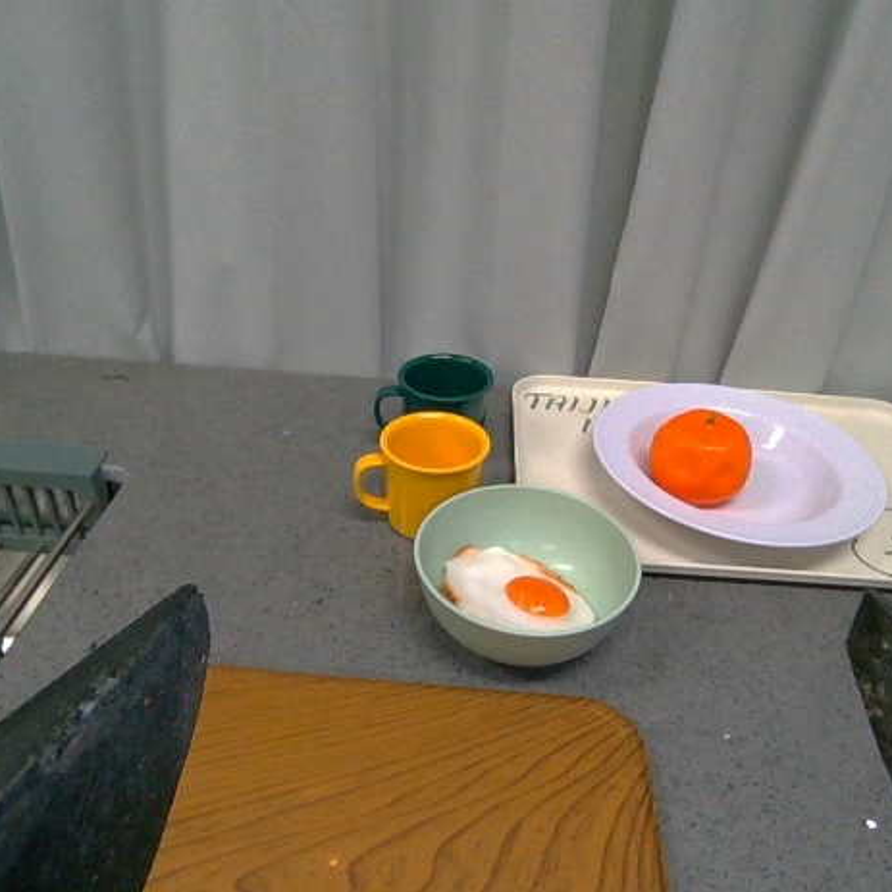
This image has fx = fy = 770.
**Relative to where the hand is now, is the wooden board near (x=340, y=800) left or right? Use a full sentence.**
To center on the wooden board near (x=340, y=800), the arm must translate left.

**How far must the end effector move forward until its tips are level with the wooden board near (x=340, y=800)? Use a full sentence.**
Counting only the direction the gripper points, the wooden board near (x=340, y=800) is ahead of the jaw tips by 15.6 cm.

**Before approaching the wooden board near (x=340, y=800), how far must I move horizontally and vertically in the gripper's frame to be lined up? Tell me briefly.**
Move the gripper 6.2 cm left and 24.5 cm down.

